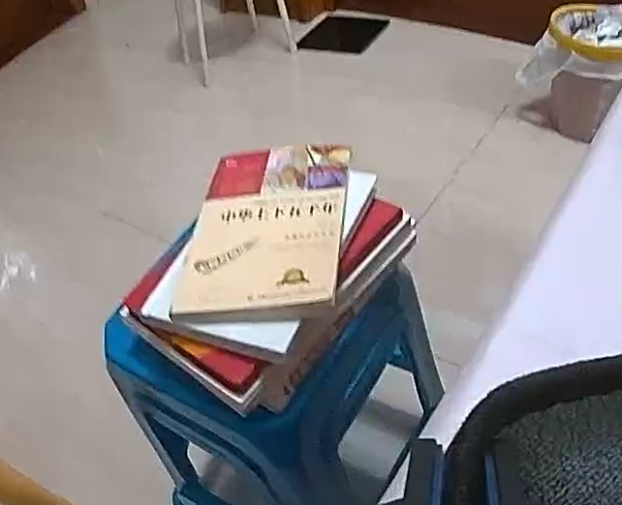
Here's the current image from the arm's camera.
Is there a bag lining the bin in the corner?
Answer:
Yes, a clear plastic bag lines the bin.
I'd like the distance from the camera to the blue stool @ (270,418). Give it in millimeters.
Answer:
Its depth is about 538 millimetres.
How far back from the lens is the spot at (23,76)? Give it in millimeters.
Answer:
Approximately 2432 millimetres.
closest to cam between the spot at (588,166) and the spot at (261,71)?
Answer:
Pretty sure it's the spot at (588,166).
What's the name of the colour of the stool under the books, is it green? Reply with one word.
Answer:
Blue
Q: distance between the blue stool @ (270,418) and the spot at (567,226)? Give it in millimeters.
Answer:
That's roughly 353 millimetres.
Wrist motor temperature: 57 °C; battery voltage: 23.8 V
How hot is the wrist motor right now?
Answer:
The wrist motor is at 57 °C.
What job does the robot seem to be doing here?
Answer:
It seems to be stacking or picking up books.
